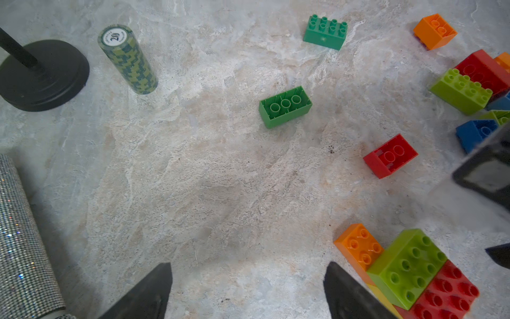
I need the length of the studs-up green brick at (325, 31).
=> 0.062 m
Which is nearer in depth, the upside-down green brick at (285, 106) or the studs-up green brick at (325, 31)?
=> the upside-down green brick
